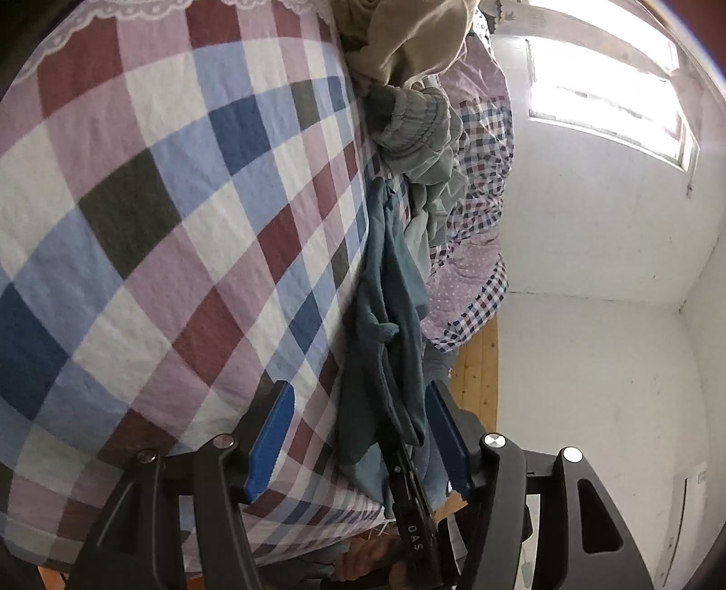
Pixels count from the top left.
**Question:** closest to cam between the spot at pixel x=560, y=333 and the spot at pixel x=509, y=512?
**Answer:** The spot at pixel x=509, y=512 is the nearer one.

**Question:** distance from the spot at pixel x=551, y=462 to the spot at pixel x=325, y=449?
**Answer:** roughly 15.7 cm

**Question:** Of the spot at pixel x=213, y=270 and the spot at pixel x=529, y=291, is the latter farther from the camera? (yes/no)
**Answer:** Yes

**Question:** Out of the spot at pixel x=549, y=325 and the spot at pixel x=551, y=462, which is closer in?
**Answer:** The spot at pixel x=551, y=462 sits closer.

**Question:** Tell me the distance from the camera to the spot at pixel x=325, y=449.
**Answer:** It's 18.6 cm away.

